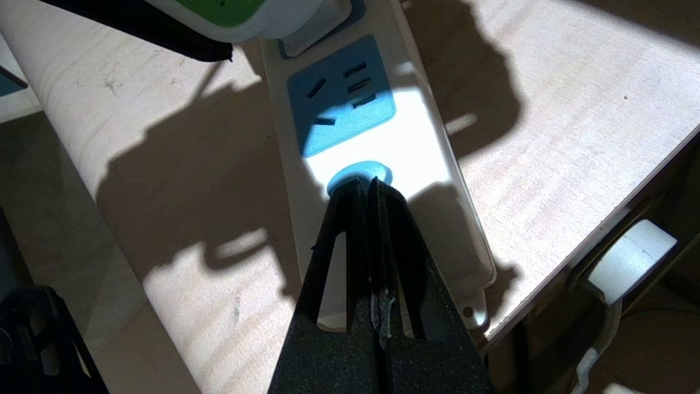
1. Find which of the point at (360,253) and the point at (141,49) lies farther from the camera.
point at (141,49)
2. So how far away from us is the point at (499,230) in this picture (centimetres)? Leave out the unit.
15.5
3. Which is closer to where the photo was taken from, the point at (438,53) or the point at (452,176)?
point at (452,176)
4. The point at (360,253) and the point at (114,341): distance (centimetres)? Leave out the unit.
116.1
